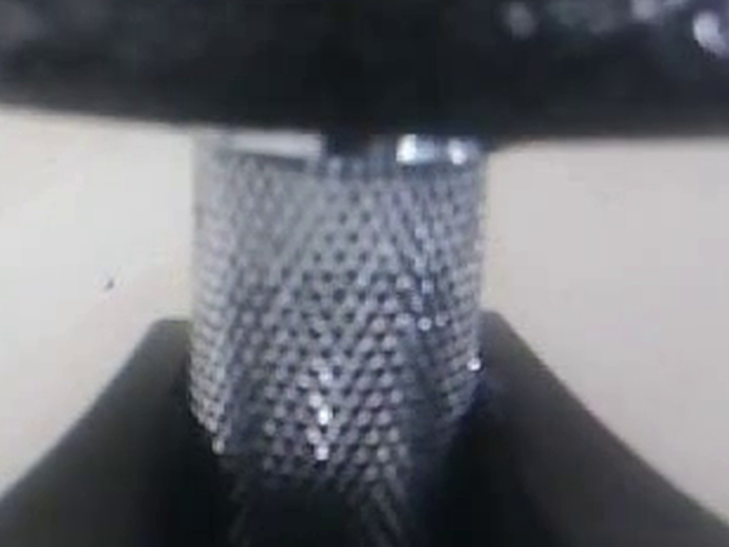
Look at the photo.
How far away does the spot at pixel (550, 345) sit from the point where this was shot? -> The depth is 226 millimetres.
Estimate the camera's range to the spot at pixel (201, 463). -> Around 103 millimetres.
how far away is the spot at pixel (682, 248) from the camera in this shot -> Approximately 232 millimetres.
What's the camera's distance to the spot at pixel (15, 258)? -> Roughly 231 millimetres.
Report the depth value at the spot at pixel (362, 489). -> About 99 millimetres from the camera.
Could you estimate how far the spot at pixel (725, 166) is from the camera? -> Around 236 millimetres.
